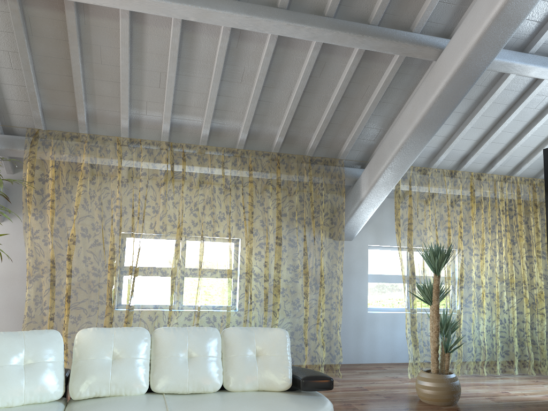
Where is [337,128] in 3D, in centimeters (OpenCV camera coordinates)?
(73, -89, 547)

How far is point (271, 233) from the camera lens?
10.9 meters

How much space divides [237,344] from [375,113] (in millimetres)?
3153

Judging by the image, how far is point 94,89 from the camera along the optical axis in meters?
4.67

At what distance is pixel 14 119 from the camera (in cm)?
492

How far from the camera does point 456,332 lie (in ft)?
51.1

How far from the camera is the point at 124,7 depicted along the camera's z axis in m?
3.69

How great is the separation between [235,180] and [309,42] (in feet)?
23.5

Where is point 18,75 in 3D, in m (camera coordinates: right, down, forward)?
(-2.40, -1.22, 4.46)

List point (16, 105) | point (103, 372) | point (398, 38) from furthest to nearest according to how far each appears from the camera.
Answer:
1. point (16, 105)
2. point (398, 38)
3. point (103, 372)

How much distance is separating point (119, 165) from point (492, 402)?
1297 cm

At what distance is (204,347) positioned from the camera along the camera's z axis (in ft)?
10.6

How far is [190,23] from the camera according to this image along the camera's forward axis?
4158 mm

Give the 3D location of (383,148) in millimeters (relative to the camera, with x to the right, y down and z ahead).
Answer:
(1213, -632, 5259)

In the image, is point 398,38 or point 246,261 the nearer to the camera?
point 398,38

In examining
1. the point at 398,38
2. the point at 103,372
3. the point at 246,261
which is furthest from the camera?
the point at 246,261

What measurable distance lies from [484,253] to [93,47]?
15.7m

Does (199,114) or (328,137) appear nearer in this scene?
(199,114)

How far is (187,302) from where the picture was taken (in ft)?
34.8

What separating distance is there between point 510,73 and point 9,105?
4957mm

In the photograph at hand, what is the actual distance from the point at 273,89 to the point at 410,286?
43.2 feet

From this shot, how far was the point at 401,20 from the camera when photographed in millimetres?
4314

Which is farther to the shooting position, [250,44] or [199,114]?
[199,114]
